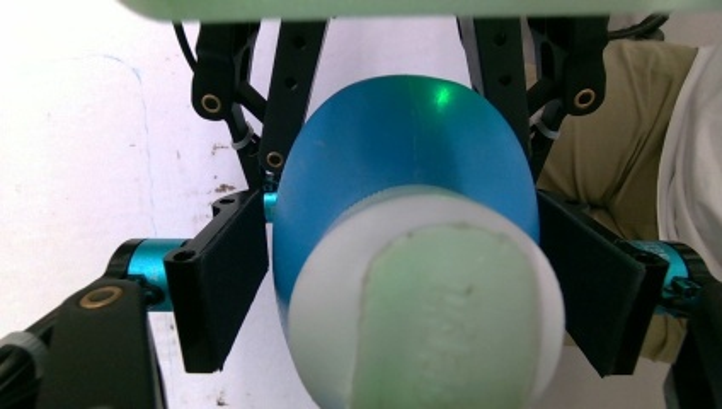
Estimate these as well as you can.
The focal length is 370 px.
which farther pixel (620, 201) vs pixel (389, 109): Pixel (620, 201)
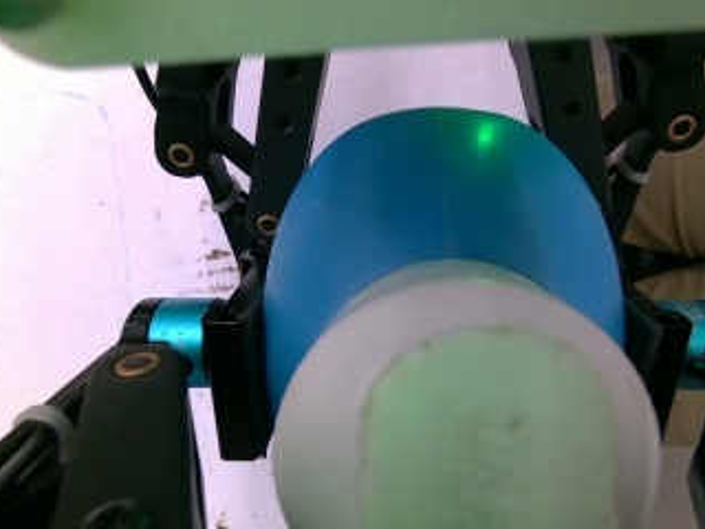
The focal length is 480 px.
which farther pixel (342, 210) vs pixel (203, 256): Pixel (203, 256)
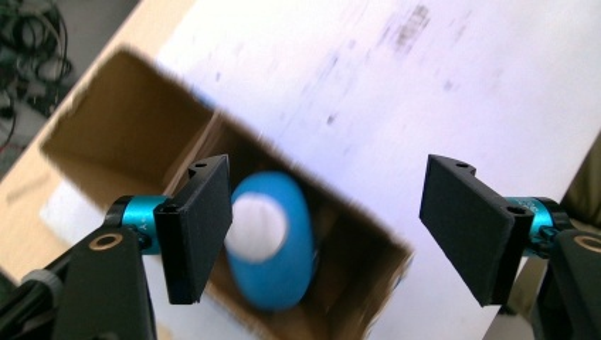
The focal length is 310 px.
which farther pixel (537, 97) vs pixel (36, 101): Pixel (36, 101)
